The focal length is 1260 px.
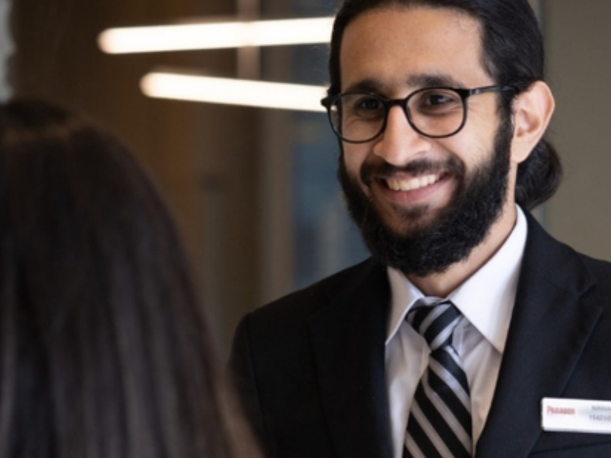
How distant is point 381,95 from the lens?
221 cm

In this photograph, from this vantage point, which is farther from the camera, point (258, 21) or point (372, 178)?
point (258, 21)

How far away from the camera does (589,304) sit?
7.12 feet

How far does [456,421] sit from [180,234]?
1.05 m

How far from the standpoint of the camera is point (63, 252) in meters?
1.10

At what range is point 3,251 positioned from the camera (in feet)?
3.60

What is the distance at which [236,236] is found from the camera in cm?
369

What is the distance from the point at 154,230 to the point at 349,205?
1.19 metres

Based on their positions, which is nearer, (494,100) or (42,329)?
(42,329)

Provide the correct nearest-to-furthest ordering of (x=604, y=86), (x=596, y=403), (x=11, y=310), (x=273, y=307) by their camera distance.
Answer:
(x=11, y=310), (x=596, y=403), (x=273, y=307), (x=604, y=86)

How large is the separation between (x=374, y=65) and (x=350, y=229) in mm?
1481

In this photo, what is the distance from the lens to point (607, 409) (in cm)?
205

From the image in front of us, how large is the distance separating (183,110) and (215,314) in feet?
1.99

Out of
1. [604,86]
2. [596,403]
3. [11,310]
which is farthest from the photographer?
[604,86]

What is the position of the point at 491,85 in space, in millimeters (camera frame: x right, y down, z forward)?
(339, -262, 2281)

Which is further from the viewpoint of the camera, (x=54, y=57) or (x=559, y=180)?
(x=54, y=57)

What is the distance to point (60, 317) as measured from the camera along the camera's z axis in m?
1.09

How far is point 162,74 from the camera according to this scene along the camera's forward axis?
3680 millimetres

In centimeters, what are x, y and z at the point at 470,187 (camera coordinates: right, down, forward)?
(29, -7, 219)

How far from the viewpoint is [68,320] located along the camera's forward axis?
1092mm

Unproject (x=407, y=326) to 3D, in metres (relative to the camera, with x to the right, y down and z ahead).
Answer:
(0.18, 0.18, 2.25)

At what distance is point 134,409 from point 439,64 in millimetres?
1282

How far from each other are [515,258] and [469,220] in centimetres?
14
